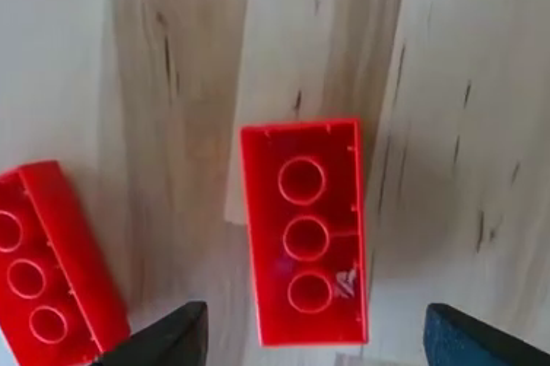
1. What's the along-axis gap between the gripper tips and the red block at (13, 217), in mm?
About 39 millimetres.
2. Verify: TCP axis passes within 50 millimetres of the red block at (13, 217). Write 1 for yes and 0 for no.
0
